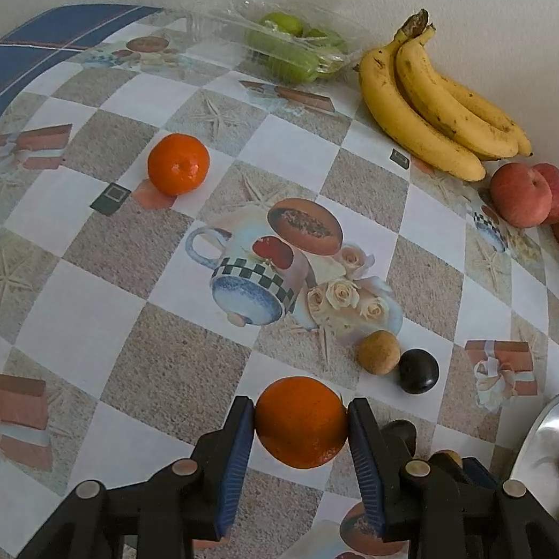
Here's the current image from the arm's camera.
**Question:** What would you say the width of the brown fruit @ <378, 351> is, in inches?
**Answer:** roughly 1.0 in

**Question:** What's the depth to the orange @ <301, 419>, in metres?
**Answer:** roughly 0.110 m

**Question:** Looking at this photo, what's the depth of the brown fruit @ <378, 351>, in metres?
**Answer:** roughly 0.186 m

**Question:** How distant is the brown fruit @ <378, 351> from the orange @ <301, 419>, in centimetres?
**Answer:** roughly 9.0 cm

